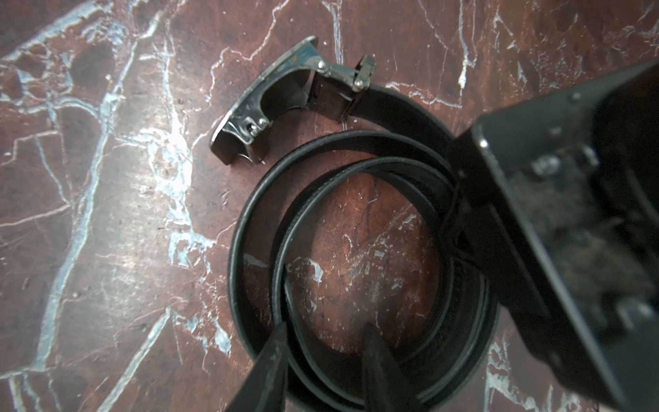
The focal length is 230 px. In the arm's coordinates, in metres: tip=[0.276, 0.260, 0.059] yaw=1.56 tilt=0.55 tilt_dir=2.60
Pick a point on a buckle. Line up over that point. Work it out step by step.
Buckle: at (305, 82)
Going straight down, the gripper lands at: (301, 291)
Gap right in the image ≈ -0.004 m
Gap up in the image ≈ 0.108 m
Image right, in the arm's axes = (cos(yaw), sin(yaw)) = (cos(1.56), sin(1.56)) = (0.011, 1.000)
Image up, in the arm's axes = (-sin(yaw), cos(yaw)) = (-1.000, 0.011)
Move = gap right · image right + gap up · image up = -0.004 · (0.011, 1.000) + 0.108 · (-1.000, 0.011) = (-0.108, -0.003) m
New position = tip + move = (0.276, 0.260) + (-0.108, -0.003) = (0.168, 0.257) m
Length of the move = √((-0.108)² + (-0.003)²) = 0.108 m
Lined up to begin with (within 0.02 m)? 0.108 ≥ 0.02, so no
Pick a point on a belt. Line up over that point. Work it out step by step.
Belt: at (440, 359)
Going straight down, the gripper lands at: (301, 291)
Gap right in the image ≈ 0.074 m
Gap up in the image ≈ -0.032 m
Image right, in the arm's axes = (cos(yaw), sin(yaw)) = (cos(1.56), sin(1.56)) = (0.011, 1.000)
Image up, in the arm's axes = (-sin(yaw), cos(yaw)) = (-1.000, 0.011)
Move = gap right · image right + gap up · image up = 0.074 · (0.011, 1.000) + (-0.032) · (-1.000, 0.011) = (0.033, 0.074) m
New position = tip + move = (0.276, 0.260) + (0.033, 0.074) = (0.309, 0.334) m
Length of the move = √(0.033² + 0.074²) = 0.081 m
Lined up to begin with (within 0.02 m)? 0.081 ≥ 0.02, so no
